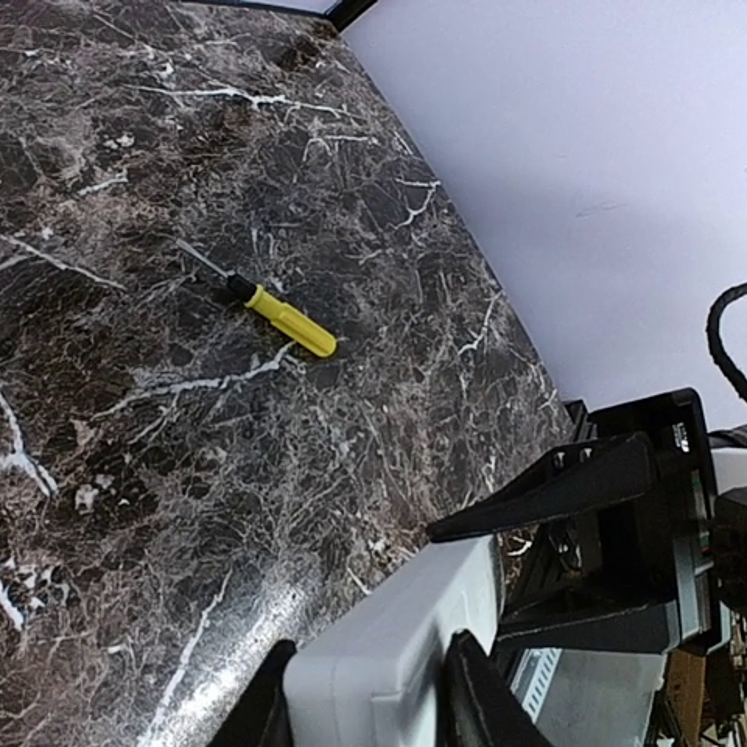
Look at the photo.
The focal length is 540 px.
### Would you say the screwdriver is left or right of the gripper?
Left

### camera to the screwdriver distance pls
Measure in metres.
0.386 meters

